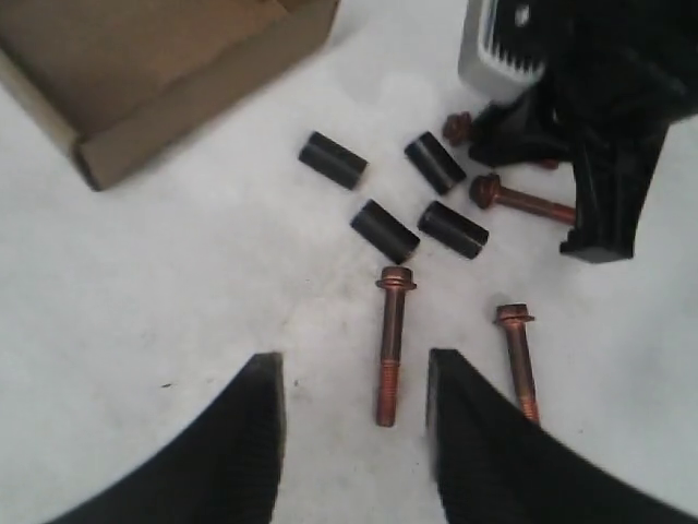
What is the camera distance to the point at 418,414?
23.6 cm

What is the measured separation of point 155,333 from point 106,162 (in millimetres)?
73

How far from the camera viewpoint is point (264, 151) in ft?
0.835

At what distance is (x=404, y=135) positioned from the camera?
10.75 inches

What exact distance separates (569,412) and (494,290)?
0.064 m

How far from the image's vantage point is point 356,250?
25.1 cm

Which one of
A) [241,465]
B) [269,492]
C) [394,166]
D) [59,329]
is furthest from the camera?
[394,166]

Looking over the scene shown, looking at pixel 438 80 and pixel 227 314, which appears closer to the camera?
pixel 227 314

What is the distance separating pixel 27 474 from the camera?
19.9 cm

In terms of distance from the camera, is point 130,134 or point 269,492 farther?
point 130,134

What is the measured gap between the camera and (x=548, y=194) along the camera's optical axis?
280 mm

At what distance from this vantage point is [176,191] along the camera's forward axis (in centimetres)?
24.0

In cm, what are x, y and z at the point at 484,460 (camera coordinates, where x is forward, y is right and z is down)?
(7.7, 1.9, 3.1)

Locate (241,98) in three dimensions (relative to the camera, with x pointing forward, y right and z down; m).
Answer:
(0.259, -0.052, -0.067)

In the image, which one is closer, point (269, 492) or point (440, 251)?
point (269, 492)

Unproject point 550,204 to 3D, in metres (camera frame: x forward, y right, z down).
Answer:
(0.273, 0.101, -0.017)

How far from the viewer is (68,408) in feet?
0.681

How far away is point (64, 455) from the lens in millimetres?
203

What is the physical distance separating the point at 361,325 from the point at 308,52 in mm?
139

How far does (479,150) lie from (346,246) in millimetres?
82

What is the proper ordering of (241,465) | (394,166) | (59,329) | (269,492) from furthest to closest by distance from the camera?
(394,166)
(59,329)
(269,492)
(241,465)

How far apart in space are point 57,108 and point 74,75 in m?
0.018

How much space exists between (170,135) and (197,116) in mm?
15
